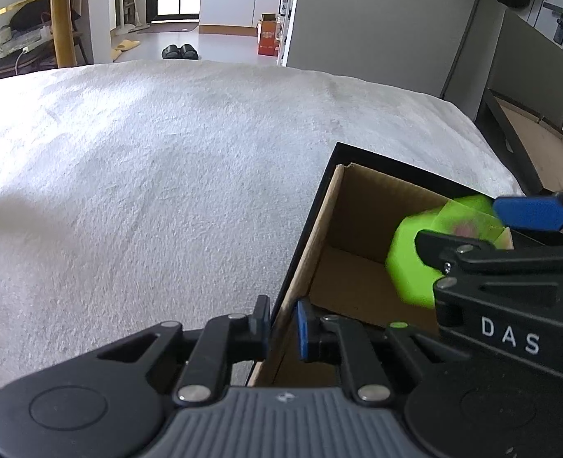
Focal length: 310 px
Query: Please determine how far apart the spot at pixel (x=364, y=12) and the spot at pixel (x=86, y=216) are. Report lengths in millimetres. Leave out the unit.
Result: 1504
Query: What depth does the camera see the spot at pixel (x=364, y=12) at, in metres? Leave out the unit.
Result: 1.179
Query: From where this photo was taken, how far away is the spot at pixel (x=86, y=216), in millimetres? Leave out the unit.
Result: 279
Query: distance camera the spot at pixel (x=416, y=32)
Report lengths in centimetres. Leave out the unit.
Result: 122.2
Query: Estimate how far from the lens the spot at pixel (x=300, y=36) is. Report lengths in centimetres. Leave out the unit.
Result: 131.1
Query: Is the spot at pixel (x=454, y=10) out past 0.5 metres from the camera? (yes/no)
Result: Yes
